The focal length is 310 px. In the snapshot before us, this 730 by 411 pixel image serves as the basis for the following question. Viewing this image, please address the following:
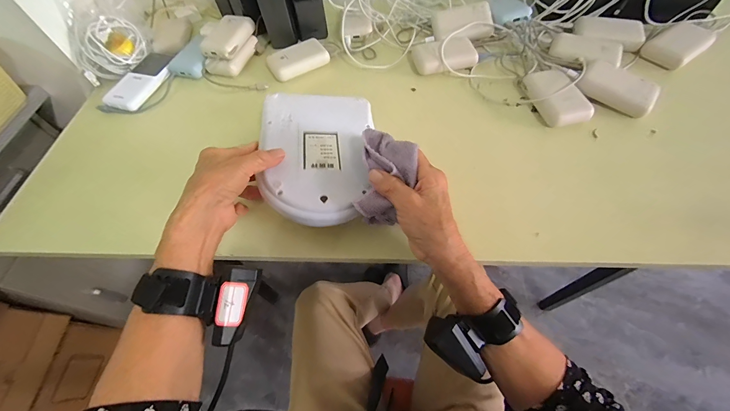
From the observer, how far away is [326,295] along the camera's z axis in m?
0.625

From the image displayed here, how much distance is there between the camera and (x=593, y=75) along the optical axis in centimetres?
44.4

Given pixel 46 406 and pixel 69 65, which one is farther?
pixel 46 406

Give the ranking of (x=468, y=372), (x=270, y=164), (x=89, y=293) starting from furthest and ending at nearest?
(x=89, y=293), (x=270, y=164), (x=468, y=372)

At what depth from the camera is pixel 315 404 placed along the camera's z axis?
19.24 inches

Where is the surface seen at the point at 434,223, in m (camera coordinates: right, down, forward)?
(0.066, 0.017, 0.292)

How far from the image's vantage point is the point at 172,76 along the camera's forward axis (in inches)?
22.38

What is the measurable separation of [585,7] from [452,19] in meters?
0.226

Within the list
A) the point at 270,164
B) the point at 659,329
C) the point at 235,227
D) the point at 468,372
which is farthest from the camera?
the point at 659,329

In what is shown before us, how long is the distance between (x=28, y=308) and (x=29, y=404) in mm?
225

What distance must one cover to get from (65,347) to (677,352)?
174.1 centimetres

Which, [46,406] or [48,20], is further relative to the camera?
[46,406]

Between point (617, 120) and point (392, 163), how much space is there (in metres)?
0.375

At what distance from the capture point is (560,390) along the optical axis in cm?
29.2

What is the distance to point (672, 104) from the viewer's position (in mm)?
463

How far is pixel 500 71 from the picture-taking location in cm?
51.8

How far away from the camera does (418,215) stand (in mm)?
298

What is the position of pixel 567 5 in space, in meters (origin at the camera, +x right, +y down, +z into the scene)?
(0.353, -0.347, 0.535)

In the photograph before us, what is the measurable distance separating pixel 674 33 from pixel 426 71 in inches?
15.89

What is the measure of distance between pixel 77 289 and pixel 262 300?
1.569 ft

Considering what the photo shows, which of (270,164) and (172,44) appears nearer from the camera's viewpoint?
(270,164)

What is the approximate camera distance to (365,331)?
988 mm

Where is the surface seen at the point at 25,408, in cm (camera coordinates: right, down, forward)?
(-77.1, 45.9, 69.7)
